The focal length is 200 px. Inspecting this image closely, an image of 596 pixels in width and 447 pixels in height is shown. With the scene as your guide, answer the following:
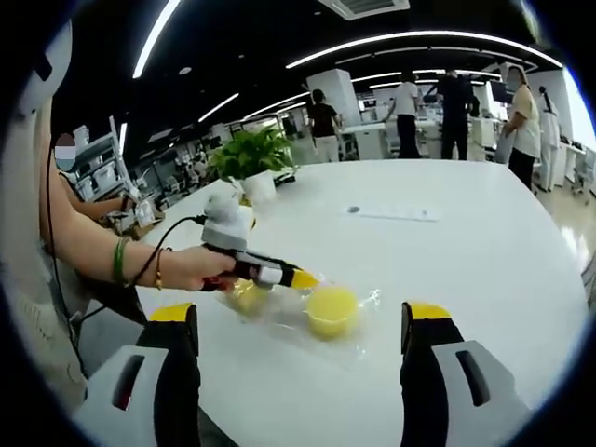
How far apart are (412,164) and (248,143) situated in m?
0.760

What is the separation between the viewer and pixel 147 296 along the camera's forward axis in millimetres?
433

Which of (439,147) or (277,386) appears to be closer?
(277,386)

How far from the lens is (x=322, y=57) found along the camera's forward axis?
368.6 centimetres

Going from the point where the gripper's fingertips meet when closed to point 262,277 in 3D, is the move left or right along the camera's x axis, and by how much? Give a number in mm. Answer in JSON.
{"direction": "left", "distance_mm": 64}

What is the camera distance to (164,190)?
4918mm

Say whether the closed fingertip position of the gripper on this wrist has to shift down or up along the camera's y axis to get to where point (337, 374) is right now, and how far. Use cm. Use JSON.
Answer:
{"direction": "down", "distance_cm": 14.6}

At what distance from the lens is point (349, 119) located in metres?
4.666

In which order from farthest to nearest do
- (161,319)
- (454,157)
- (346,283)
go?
1. (454,157)
2. (346,283)
3. (161,319)

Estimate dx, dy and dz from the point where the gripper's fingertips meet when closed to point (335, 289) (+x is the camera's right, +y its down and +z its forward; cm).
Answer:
(4.5, 5.2, 16.3)

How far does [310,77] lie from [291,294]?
5.878 metres

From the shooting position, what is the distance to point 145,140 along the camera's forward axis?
13.433 feet

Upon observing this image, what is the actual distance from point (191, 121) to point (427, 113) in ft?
22.244

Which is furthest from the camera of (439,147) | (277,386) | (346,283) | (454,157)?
(439,147)

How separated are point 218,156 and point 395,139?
9.452 ft

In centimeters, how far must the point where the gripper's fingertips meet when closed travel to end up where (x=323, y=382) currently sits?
16.8

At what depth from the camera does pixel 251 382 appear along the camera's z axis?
0.205 m

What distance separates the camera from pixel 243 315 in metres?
0.330

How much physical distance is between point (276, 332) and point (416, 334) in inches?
10.57

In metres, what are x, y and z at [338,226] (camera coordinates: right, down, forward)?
(0.104, 0.017, 0.520)

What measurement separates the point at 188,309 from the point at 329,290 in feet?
0.777

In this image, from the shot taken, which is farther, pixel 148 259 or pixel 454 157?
pixel 454 157

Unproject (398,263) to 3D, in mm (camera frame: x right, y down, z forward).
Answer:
(191, 83, 342)

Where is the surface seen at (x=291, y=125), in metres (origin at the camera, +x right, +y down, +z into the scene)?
(-0.232, -2.809, 5.319)

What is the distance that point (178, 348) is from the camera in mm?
60

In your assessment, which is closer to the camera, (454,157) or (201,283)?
(201,283)

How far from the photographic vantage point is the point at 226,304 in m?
0.362
